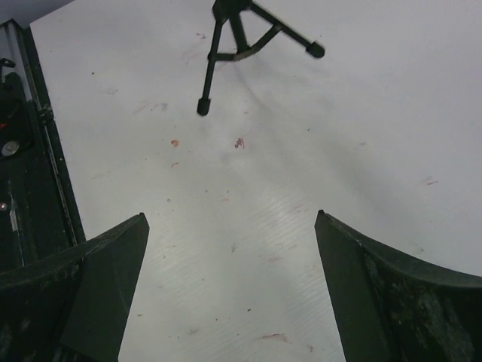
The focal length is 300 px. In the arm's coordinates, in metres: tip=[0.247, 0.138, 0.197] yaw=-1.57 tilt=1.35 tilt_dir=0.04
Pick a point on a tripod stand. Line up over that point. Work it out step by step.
Tripod stand: pixel (227, 10)
Going straight down, the gripper lands at: (268, 280)
Offset right in the picture ≈ -0.020 m
Offset up in the picture ≈ 0.268 m
Picture right, in the arm's axes = (cos(yaw), sin(yaw)) = (cos(-1.57), sin(-1.57)) = (0.001, -1.000)
Picture up, in the arm's axes = (-sin(yaw), cos(yaw)) = (1.000, 0.001)
Move = offset right × picture right + offset up × picture up = -0.020 × (0.001, -1.000) + 0.268 × (1.000, 0.001) = (0.268, 0.020) m
New position = tip + move = (0.247, 0.138) + (0.268, 0.020) = (0.515, 0.158) m
Distance to move = √(0.268² + 0.020²) = 0.269 m
Lined up before moving (within 0.02 m)? 0.269 ≥ 0.02, so no
